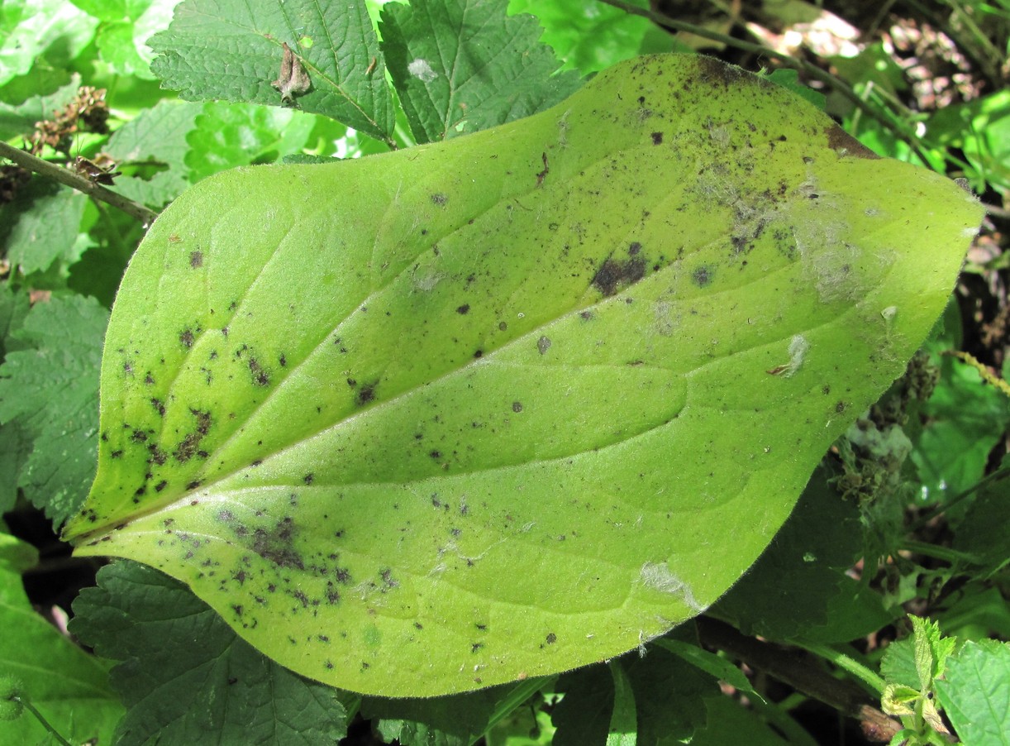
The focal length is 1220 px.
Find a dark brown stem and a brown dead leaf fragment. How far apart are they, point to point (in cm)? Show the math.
Dark brown stem: pixel (799, 676), depth ≈ 20.1 cm
Brown dead leaf fragment: pixel (291, 77), depth ≈ 18.9 cm
Difference in the image plane ≈ 12.6 cm
Depth difference = 20.1 − 18.9 = 1.2 cm
Total distance = √(difference in the image plane² + depth difference²) = √(12.6² + 1.2²) = 12.7 cm
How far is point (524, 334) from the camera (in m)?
0.154
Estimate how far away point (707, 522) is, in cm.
15.1
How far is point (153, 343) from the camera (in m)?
0.156
